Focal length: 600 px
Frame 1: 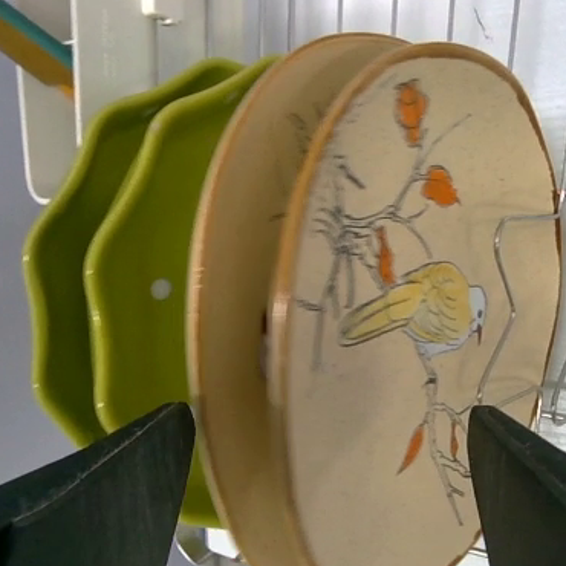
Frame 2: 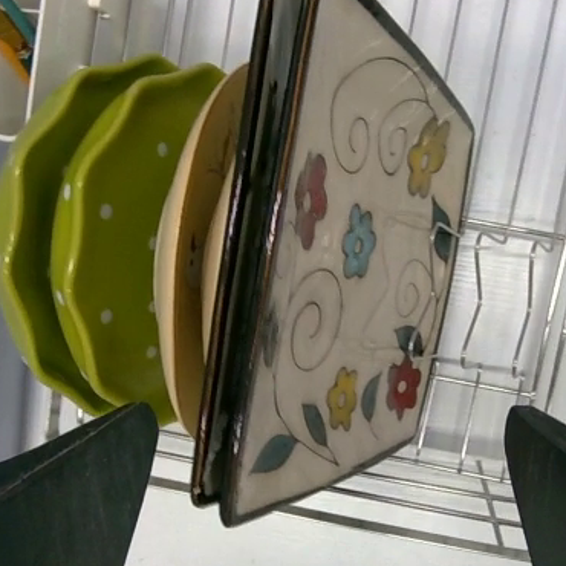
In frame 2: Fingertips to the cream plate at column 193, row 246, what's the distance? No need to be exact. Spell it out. Twelve centimetres
